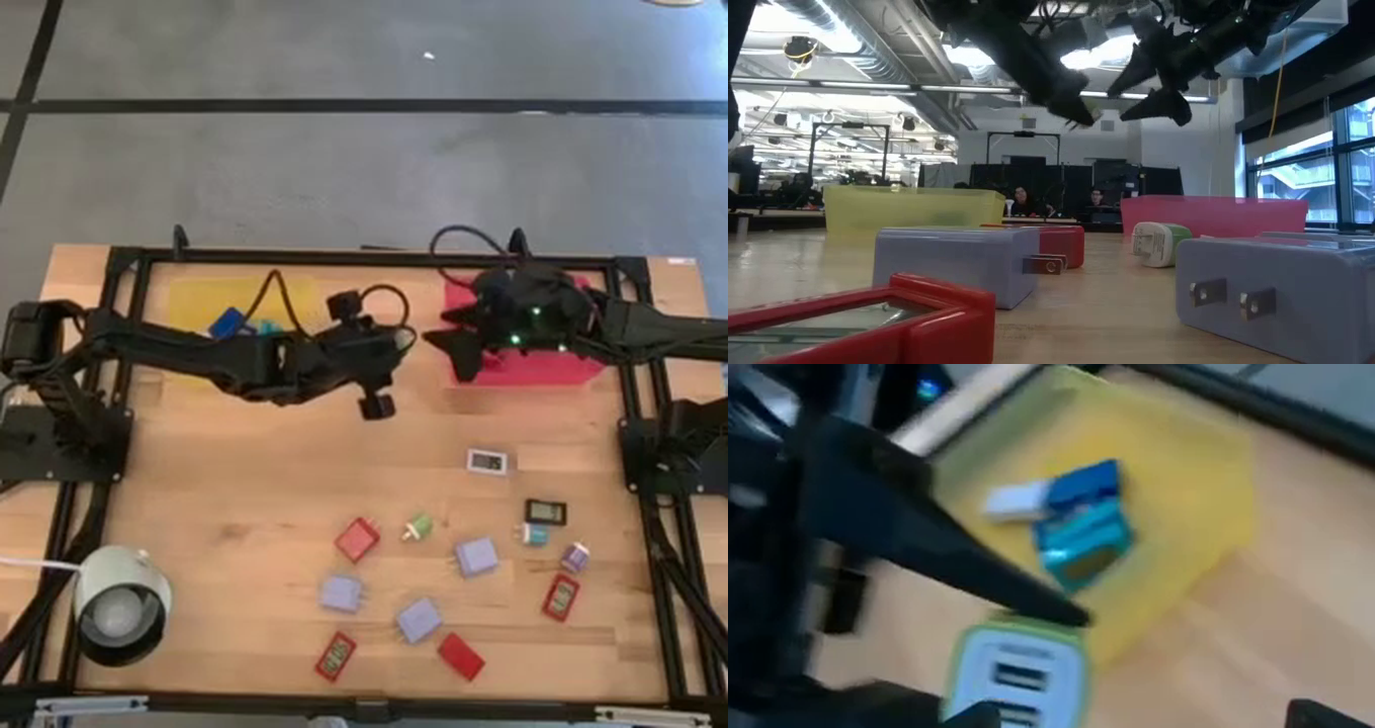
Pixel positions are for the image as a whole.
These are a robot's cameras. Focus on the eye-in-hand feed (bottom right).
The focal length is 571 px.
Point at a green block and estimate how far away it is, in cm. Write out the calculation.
Pixel: (1020, 692)
Edge pixels: (951, 672), (1084, 706)
Apparent span = √((1084 − 951)² + (706 − 672)²) = 137 px
Actual span ≈ 3.6 cm
Distance from the camera = focal length × actual span / apparent span = 571 × 3.6 / 137 = 15.0 cm
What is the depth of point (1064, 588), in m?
0.431
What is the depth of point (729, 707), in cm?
14.9
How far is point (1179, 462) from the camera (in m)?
0.450
